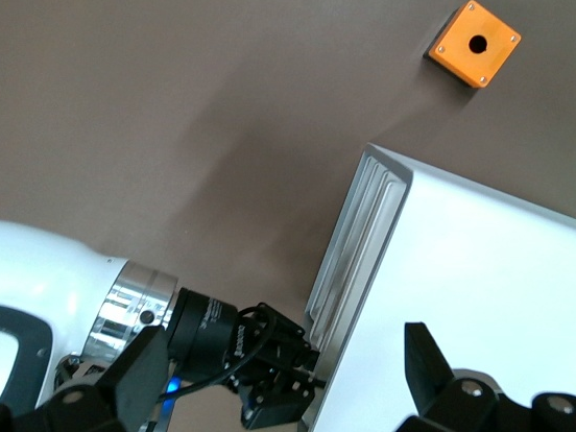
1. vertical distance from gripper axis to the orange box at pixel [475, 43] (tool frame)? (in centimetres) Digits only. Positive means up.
19.0
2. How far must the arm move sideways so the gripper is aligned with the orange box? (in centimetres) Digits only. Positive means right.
21.1
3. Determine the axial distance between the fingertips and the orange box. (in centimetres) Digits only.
34.3
